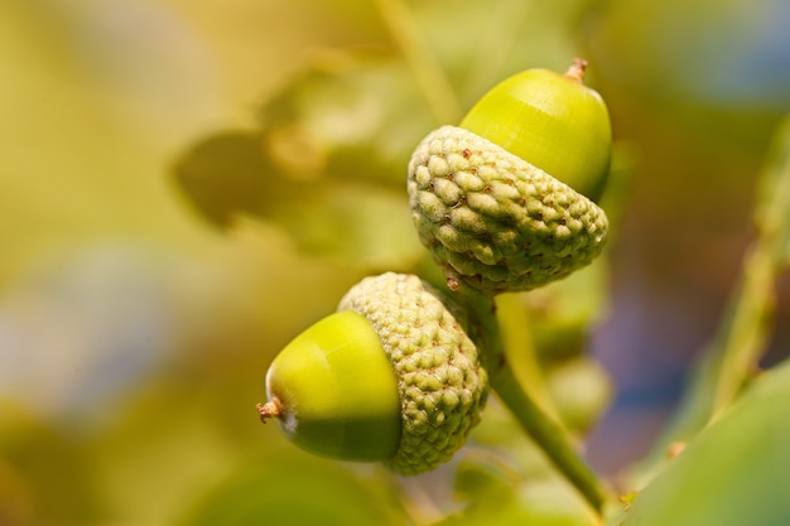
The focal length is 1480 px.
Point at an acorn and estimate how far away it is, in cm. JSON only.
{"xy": [516, 183], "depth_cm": 13.6}
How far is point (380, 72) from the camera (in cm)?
19.0
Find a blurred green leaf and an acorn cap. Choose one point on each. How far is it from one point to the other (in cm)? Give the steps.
Blurred green leaf: at (322, 163), depth: about 18.8 cm
Acorn cap: at (424, 366), depth: about 14.0 cm
Difference in the image plane: about 2.5 cm
Depth difference = 18.8 - 14.0 = 4.8 cm
Distance = sqrt(difference in the image plane^2 + depth difference^2) = sqrt(2.5^2 + 4.8^2) = 5.4 cm
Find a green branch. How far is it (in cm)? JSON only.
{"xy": [530, 408], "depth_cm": 15.0}
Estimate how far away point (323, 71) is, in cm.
18.7
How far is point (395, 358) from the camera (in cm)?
14.0
